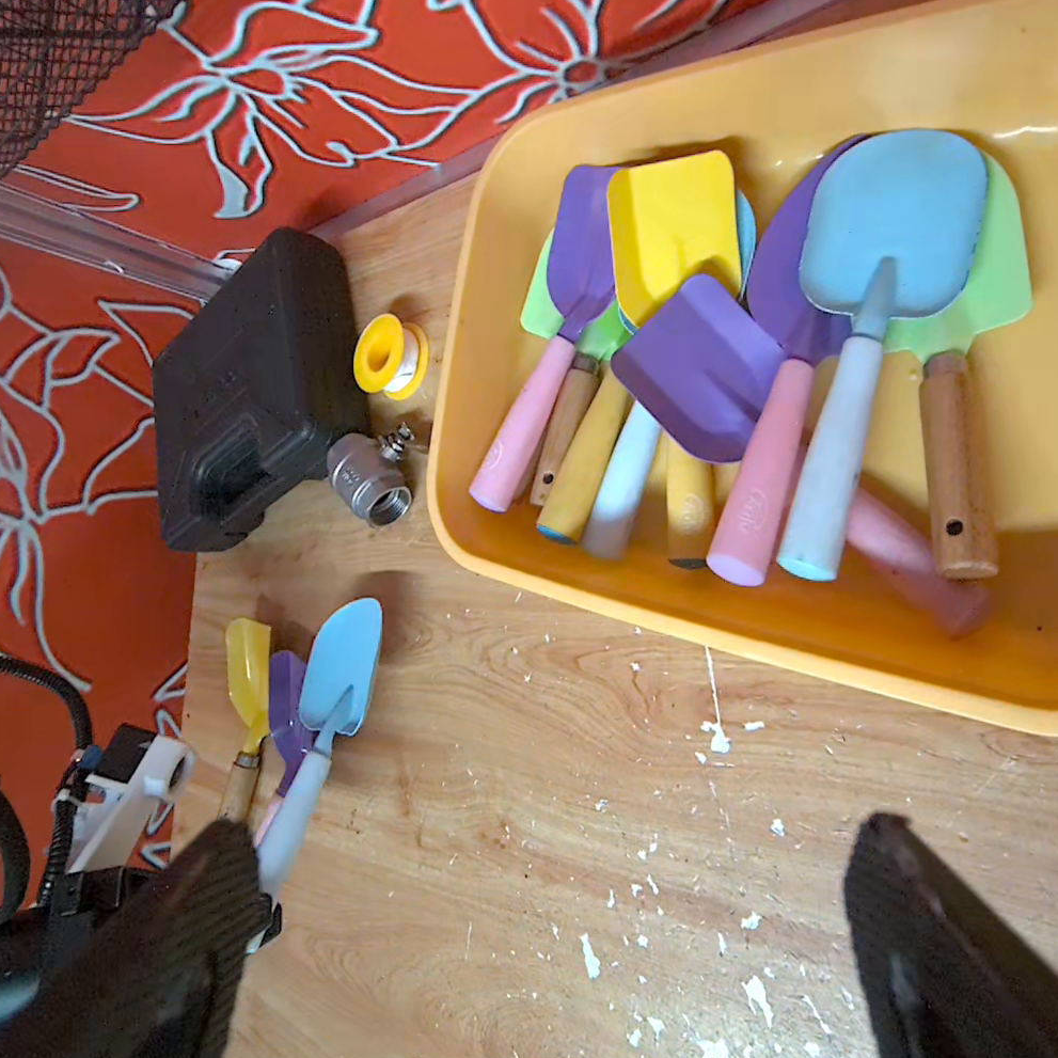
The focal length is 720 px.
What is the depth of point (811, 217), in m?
0.347
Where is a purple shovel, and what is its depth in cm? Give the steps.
Pixel: (579, 256)
Edge pixels: (505, 511), (611, 167)
Span in the image = sqrt((611 - 505)**2 + (511 - 167)**2) = 360 px
Actual span ~ 19.8 cm
Depth = focal length * actual span / span in the image = 720 * 19.8 / 360 = 39.6 cm
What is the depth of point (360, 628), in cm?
52.6
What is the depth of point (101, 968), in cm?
6.9
